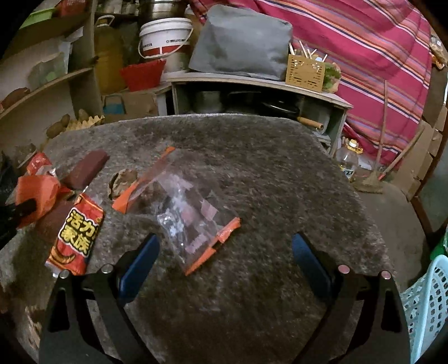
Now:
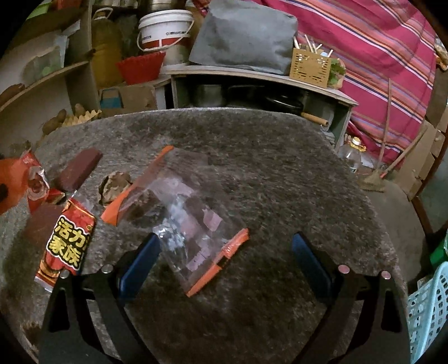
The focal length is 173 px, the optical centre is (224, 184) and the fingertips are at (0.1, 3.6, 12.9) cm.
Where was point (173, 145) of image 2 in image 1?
[174, 147]
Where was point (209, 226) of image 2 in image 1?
[205, 216]
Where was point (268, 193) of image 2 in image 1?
[259, 189]
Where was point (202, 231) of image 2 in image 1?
[200, 218]
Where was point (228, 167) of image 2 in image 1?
[223, 167]
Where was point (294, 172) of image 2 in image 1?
[284, 171]
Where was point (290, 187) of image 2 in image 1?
[279, 183]
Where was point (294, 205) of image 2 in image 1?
[282, 199]
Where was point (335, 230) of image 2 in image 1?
[321, 221]
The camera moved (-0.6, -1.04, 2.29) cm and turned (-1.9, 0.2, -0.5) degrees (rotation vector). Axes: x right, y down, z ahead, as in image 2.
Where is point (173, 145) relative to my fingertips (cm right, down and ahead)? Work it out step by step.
In image 1: (174, 147)
Lens distortion: small
Corrected for the turn = (174, 147) rotated by (1.9, -0.2, 0.5) degrees = (173, 140)
Parallax in y = 140 − 145 = -5 px, too small to triangulate
Depth ≈ 23.7 cm
Right of the camera ≈ -7.4 cm
Down from the camera ≈ -5.6 cm
From the fingertips = (right, down, depth) − fingertips = (-7.4, -5.6, 23.7) − (0.1, 3.6, 12.9) = (-7.5, -9.2, 10.8) cm
Would closing now pinch that exact spot? no
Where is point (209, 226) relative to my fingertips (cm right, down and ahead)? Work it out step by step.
In image 1: (205, 216)
Lens distortion: small
Corrected for the turn = (205, 216) rotated by (1.9, -0.2, 0.5) degrees = (204, 210)
Parallax in y = 210 − 226 = -16 px
Pixels from centre = 210 − 184 = 26 px
Depth = (focal length × move down − pixels from centre × move ahead) ÷ parallax = (173 × (-1.04) − 26 × 2.29) ÷ (-16) = (-179.92 − 59.54) ÷ (-16) = -239.46 ÷ (-16) = 15.0 cm
Right of the camera ≈ -1.4 cm
Down from the camera ≈ 3.8 cm
From the fingertips = (right, down, depth) − fingertips = (-1.4, 3.8, 15.0) − (0.1, 3.6, 12.9) = (-1.5, 0.2, 2.1) cm
Would closing now pinch that exact spot? no
